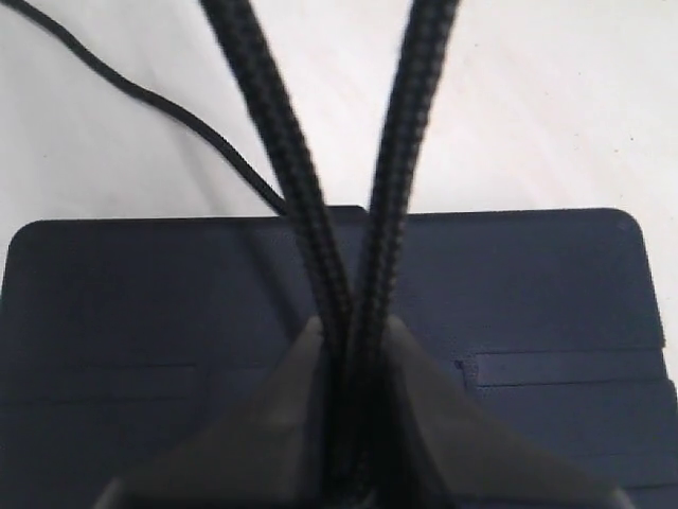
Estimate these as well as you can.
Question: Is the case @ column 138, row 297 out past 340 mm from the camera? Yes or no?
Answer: No.

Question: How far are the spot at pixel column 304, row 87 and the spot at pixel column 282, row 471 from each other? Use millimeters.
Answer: That's roughly 274 mm.

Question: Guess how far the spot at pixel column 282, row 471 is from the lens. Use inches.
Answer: Its depth is about 2.3 in.

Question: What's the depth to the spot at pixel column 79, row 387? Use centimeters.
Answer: It's about 16.4 cm away.

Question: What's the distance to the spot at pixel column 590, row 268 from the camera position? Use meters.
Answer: I'd say 0.178 m.

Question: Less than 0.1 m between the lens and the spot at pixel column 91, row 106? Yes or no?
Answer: No.

